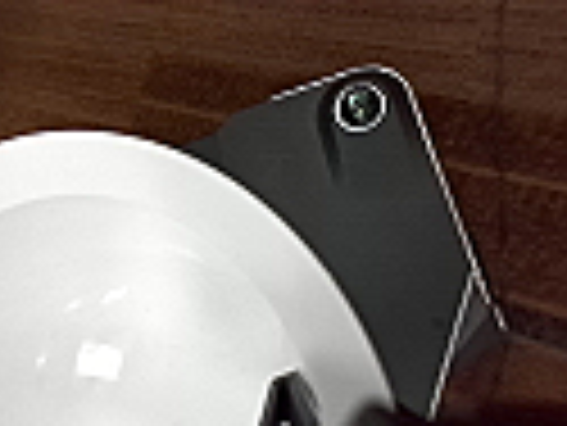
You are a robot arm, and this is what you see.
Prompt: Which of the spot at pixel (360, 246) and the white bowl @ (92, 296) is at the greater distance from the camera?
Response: the spot at pixel (360, 246)

